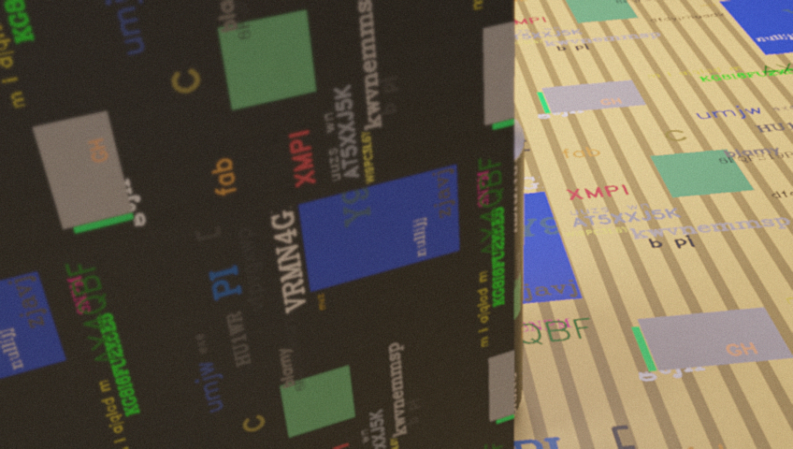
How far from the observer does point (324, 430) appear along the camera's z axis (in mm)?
269

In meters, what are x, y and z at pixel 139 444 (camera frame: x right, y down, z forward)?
(-0.062, 0.053, 0.249)

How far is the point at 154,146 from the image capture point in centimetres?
20.9

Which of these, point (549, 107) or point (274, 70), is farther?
point (549, 107)

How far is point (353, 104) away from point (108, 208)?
56 mm

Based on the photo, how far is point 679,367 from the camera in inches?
16.30

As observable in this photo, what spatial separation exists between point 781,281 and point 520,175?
0.182m

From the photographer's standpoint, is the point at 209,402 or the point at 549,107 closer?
the point at 209,402

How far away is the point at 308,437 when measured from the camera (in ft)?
0.878

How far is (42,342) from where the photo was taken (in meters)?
0.224

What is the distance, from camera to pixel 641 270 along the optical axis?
1.534ft

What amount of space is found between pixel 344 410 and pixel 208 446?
3.6 cm

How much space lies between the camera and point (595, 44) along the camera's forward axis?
66.9cm

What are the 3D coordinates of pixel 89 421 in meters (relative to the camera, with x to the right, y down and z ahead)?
(-0.072, 0.046, 0.239)

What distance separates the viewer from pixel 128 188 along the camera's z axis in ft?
0.696

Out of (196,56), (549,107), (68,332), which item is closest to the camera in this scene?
(196,56)

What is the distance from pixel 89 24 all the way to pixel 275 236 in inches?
2.52

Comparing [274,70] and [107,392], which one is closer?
[274,70]

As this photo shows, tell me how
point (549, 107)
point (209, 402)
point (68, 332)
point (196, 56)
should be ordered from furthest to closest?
point (549, 107) > point (209, 402) > point (68, 332) > point (196, 56)

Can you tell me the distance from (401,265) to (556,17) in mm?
497

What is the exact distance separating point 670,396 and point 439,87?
0.222 meters

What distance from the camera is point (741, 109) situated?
58.5cm

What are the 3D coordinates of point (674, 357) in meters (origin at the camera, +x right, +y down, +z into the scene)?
(0.114, 0.054, 0.419)
